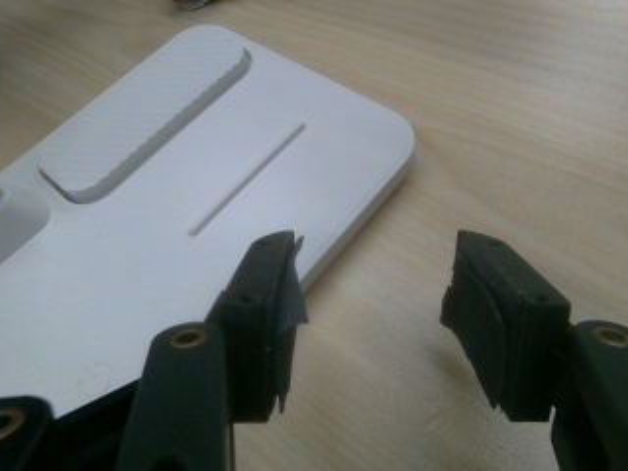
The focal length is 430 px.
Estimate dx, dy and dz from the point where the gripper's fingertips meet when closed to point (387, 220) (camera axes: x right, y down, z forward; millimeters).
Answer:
(10, -12, 34)

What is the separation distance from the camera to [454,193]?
0.479ft

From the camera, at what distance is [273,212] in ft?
0.45

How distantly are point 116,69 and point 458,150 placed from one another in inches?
6.77

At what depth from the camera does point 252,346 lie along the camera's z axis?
0.07 meters

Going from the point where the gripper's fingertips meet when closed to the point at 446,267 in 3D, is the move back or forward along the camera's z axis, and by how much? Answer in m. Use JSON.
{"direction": "forward", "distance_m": 0.021}

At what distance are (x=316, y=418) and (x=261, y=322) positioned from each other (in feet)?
0.20

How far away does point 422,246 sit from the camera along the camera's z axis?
0.14 m

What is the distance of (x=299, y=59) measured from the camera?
0.645ft

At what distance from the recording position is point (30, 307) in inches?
5.30

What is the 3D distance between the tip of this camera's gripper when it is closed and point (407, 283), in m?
0.03

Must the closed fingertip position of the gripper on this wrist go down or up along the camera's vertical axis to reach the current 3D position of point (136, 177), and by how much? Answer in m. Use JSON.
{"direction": "up", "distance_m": 0.027}

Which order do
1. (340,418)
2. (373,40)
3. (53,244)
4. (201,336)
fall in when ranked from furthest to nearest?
1. (373,40)
2. (53,244)
3. (340,418)
4. (201,336)

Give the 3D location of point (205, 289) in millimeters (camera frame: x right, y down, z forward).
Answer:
(-32, 16, 128)

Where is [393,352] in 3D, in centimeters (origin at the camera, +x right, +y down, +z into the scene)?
(2.3, 3.4, 12.3)

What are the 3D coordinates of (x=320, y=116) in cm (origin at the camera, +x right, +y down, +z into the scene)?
(0.3, -4.3, 15.4)

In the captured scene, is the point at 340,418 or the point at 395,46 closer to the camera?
the point at 340,418

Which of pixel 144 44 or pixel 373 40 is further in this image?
pixel 144 44

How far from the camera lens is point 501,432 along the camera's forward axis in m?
0.11

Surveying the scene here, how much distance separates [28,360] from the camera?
126 millimetres

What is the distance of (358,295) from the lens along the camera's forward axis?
0.13 meters

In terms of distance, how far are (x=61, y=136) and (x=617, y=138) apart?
0.20 metres

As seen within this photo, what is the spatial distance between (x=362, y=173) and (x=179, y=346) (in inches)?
3.59

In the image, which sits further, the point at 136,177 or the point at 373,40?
the point at 373,40

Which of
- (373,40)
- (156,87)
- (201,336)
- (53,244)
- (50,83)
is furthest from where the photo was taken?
(50,83)

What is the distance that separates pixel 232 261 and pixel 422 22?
14.6 centimetres

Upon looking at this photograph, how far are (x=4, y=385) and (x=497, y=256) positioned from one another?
0.14 meters
